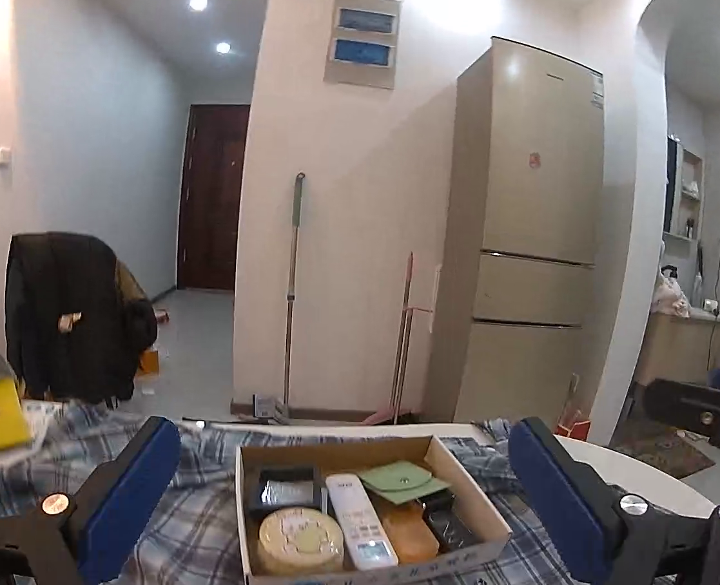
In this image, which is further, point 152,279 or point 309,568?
point 152,279

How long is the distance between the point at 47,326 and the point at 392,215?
1530 mm

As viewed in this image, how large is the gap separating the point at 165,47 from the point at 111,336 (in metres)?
2.946

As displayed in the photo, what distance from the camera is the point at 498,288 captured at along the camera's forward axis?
136.8cm

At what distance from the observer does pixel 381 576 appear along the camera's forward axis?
0.259m

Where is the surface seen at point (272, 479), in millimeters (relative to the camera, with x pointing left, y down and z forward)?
(90, 195, 374)

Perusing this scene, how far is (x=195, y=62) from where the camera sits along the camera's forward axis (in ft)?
10.568

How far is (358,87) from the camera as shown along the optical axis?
5.379 ft

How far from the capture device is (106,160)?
2.365 metres

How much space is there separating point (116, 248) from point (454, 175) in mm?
2596

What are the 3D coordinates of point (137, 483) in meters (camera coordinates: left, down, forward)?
(0.056, 0.048, 0.079)

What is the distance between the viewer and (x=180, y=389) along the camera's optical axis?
201.0 cm

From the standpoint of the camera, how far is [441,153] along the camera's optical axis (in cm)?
172.8

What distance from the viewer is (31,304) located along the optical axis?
108.3 cm

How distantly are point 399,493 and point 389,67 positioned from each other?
5.843 ft

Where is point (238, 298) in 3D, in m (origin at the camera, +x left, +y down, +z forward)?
(0.557, 0.027, 1.767)

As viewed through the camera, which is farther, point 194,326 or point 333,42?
point 194,326

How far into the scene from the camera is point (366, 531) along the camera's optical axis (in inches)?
12.65

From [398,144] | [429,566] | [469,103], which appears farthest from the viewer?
[398,144]

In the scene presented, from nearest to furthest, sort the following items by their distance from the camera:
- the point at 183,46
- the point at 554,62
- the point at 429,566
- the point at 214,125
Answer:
1. the point at 429,566
2. the point at 554,62
3. the point at 183,46
4. the point at 214,125

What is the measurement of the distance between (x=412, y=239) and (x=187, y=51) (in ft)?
9.615

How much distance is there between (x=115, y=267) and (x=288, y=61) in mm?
1181

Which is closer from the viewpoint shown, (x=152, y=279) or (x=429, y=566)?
(x=429, y=566)
